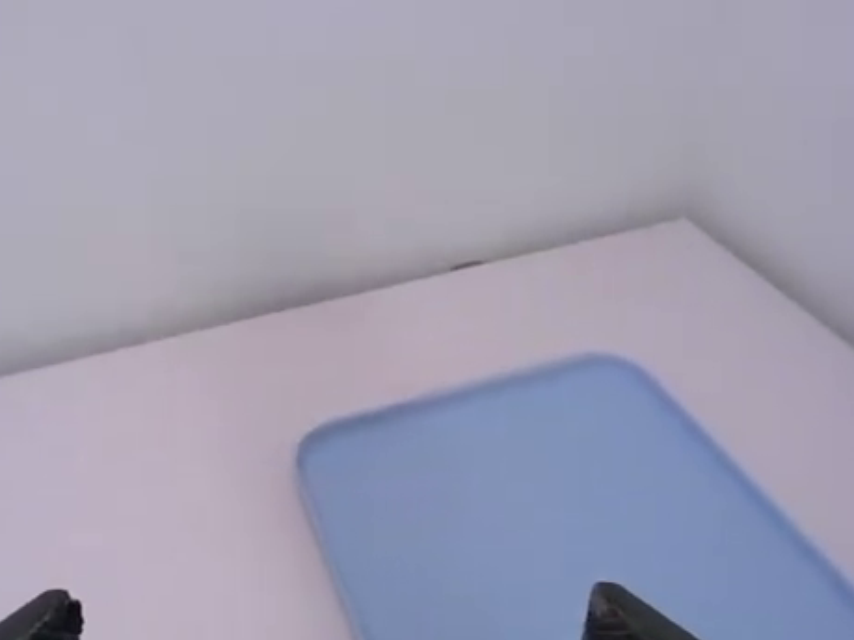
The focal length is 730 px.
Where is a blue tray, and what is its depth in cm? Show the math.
Location: (531, 505)
Edges: (342, 599), (824, 560)
Apparent span = √((824 − 342)² + (599 − 560)²) = 484 px
True span ≈ 28.8 cm
Distance = focal length × true span / apparent span = 730 × 28.8 / 484 = 43.4 cm
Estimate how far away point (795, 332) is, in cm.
58.5
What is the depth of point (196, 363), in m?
0.564
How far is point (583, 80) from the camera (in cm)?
58.1
